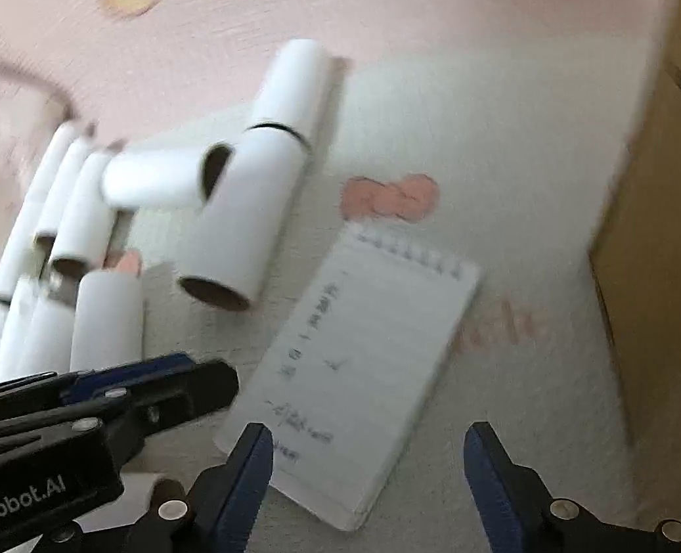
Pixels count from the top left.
> So which is further, the spot at <242, 478> or the spot at <601, 435>?
I think the spot at <601, 435>.
> Find the distance between the spot at <101, 29> and the camera. (in cm)
It's 27.8cm away.
> I want to know how far the spot at <227, 28> is from the camera. (in cm)
Roughly 29.7cm.
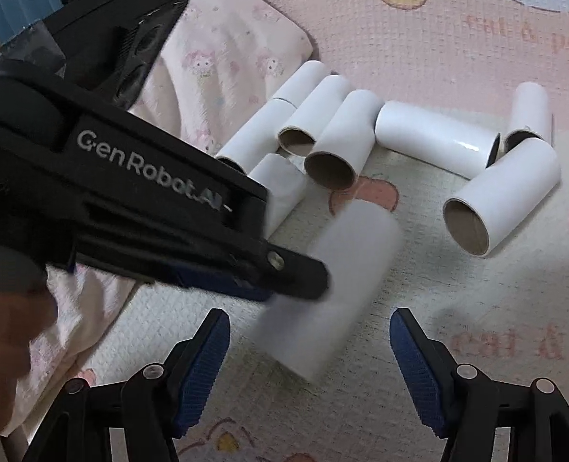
> So which is further, the spot at <77, 382> or the spot at <463, 294>?
I think the spot at <463, 294>.
> Find the distance between the spot at <235, 362> and the camera. (in cm)
It's 18.4cm away.
> I want to know how far the spot at <378, 331> is from the camera. (in cm)
Roughly 15.3cm.
